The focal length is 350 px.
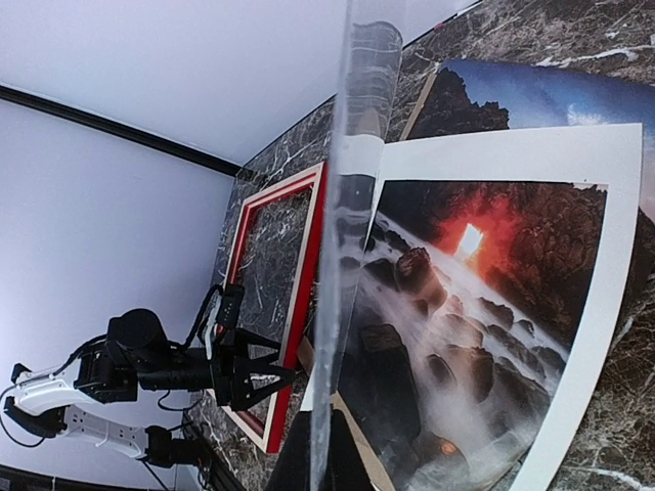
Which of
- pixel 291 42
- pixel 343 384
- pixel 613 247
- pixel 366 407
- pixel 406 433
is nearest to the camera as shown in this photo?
pixel 613 247

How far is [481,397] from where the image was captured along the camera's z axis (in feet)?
0.762

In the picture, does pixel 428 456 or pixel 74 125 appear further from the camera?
pixel 74 125

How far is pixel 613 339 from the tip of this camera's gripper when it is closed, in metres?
0.202

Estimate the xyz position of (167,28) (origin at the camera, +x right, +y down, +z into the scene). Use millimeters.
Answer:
(-263, -380, 490)

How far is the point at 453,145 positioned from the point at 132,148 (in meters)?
0.886

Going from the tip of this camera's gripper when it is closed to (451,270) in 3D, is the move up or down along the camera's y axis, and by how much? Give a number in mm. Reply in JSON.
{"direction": "up", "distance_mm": 31}

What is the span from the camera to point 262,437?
1.495 ft

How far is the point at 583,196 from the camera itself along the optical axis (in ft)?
0.667

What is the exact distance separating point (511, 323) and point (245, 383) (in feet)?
0.962

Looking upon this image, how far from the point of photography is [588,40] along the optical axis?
209 mm

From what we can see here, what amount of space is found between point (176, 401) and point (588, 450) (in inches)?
38.41

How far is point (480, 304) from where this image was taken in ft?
0.850

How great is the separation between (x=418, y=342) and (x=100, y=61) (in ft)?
2.576

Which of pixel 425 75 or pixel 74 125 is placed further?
pixel 74 125

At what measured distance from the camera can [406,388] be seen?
29.5 centimetres

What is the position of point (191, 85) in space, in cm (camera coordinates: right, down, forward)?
(-26.7, -34.0, 65.5)

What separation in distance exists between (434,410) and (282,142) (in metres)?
0.622

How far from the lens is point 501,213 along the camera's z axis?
263 millimetres

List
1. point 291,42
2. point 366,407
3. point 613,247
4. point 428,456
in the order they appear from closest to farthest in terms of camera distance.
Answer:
point 613,247 < point 428,456 < point 366,407 < point 291,42

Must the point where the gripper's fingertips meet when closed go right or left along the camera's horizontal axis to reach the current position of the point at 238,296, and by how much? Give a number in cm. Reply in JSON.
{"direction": "left", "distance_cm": 9.4}

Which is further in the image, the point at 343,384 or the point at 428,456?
the point at 343,384

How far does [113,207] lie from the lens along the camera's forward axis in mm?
837

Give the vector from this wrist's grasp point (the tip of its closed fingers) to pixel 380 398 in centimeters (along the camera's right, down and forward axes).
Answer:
(6.0, 9.7, 22.3)

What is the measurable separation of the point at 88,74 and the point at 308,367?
77.6 centimetres

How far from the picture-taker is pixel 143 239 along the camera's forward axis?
87.7 cm

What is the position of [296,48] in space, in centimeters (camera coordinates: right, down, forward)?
(-3.7, -33.1, 52.4)
